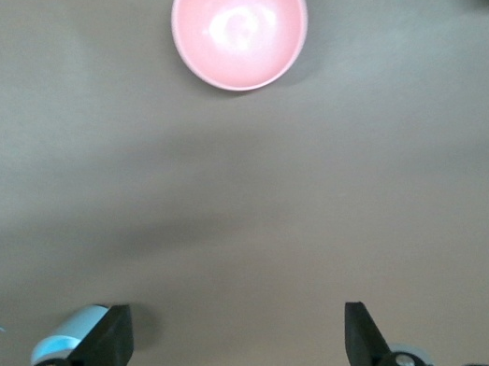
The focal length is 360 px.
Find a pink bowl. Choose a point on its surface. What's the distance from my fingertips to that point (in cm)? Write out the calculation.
Where the fingertips would meet: pixel (240, 307), depth: about 16.4 cm
Pink bowl: pixel (239, 11), depth: about 39.4 cm
Forward = object depth - fingertip depth = 39.4 - 16.4 = 23.0 cm
Right of the fingertips: about -1.6 cm
Down from the fingertips: about -24.0 cm
Straight-line distance = sqrt(forward^2 + right^2 + down^2) = sqrt(23.0^2 + (-1.6)^2 + (-24.0)^2) = 33.3 cm
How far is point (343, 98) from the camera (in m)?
0.429
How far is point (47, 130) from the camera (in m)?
0.440
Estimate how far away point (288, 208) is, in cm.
46.0
